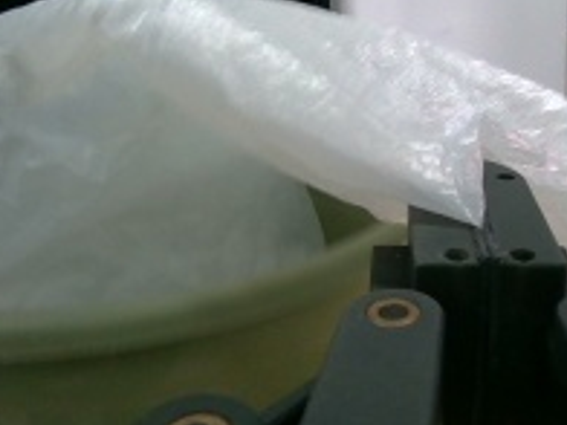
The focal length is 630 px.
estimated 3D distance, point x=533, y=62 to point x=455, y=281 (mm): 1827
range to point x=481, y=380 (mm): 84
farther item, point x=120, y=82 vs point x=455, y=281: point x=120, y=82
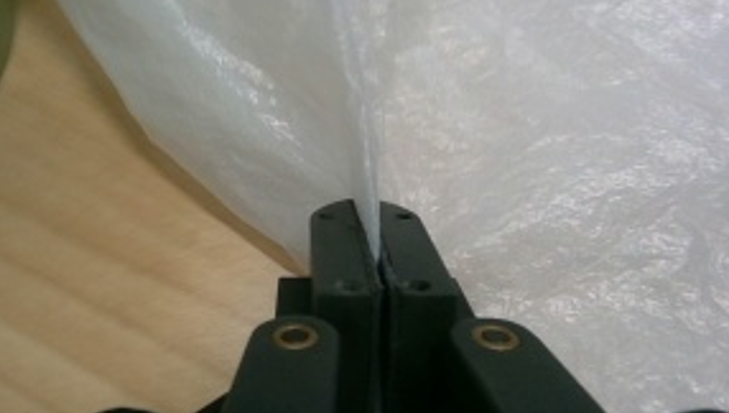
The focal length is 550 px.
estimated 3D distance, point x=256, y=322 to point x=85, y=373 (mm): 34
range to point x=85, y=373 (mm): 100
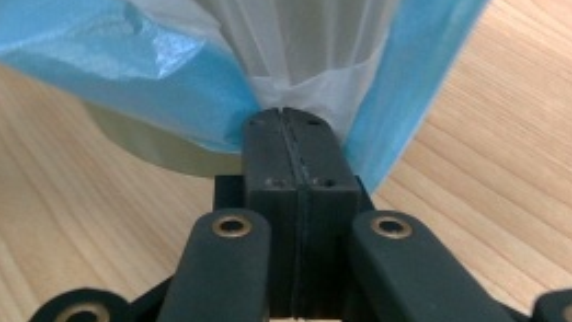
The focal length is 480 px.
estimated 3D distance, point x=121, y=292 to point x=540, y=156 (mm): 147
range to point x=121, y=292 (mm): 141
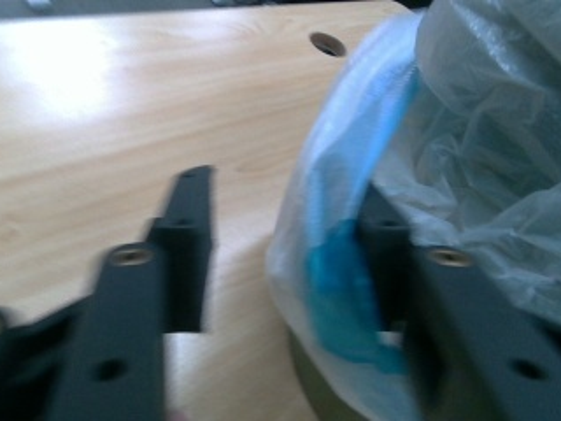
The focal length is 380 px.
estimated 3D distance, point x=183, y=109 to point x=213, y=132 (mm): 33
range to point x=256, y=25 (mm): 434
